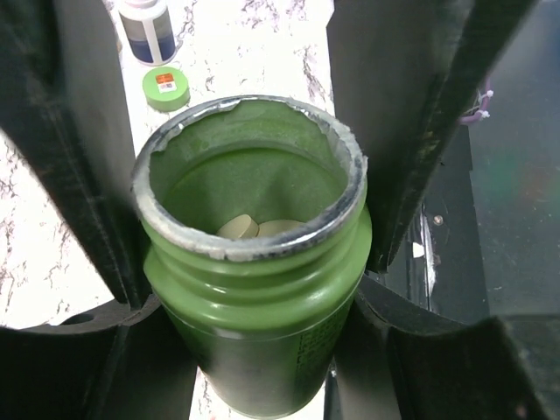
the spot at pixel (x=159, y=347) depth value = 8.7 centimetres
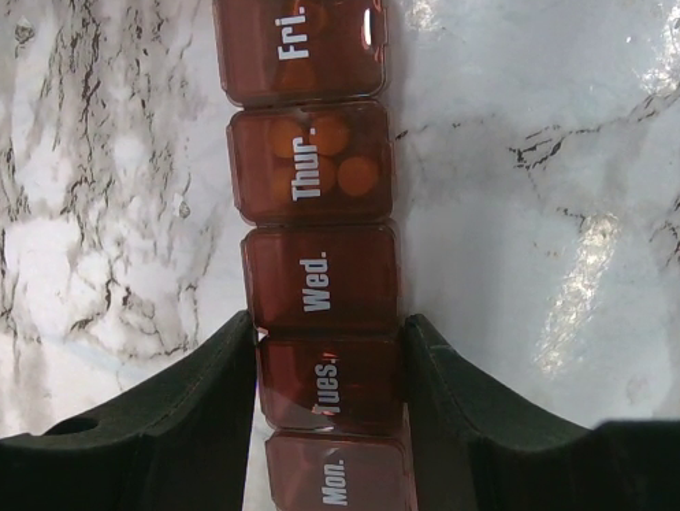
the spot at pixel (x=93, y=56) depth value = 15.7 centimetres
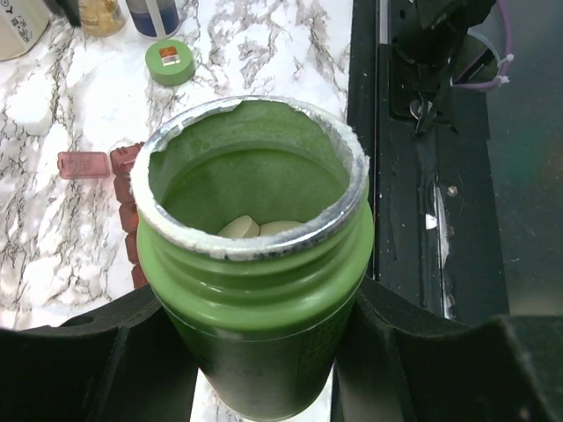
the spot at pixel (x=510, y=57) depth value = 41.5 centimetres
